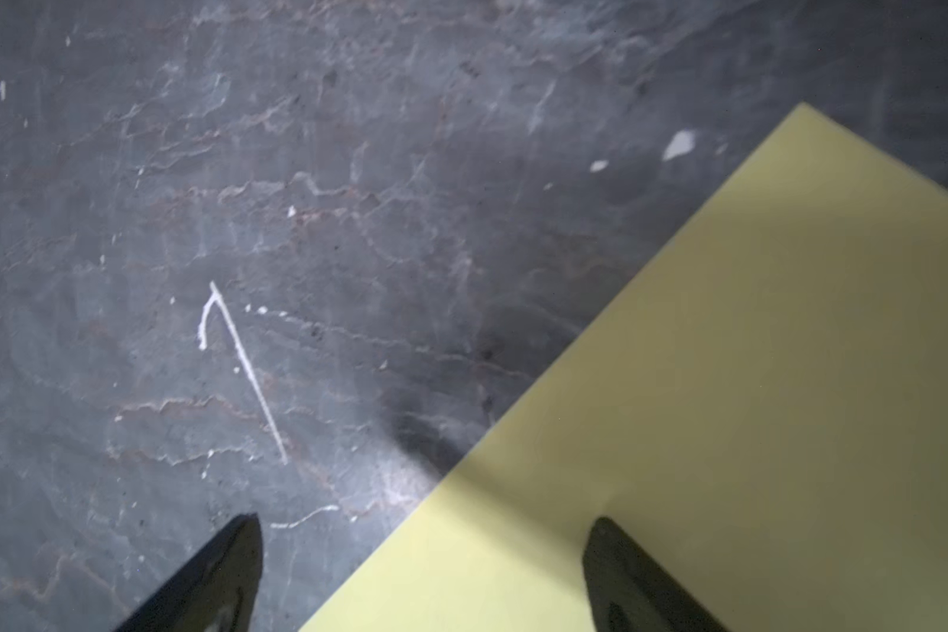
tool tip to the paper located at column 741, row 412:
7.5 centimeters.
